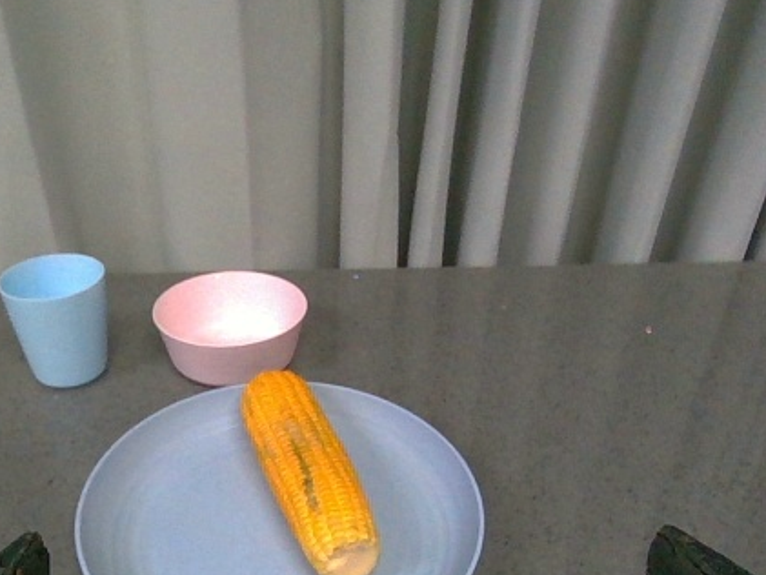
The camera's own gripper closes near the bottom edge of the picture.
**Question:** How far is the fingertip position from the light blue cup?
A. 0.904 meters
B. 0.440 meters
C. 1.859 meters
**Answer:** B

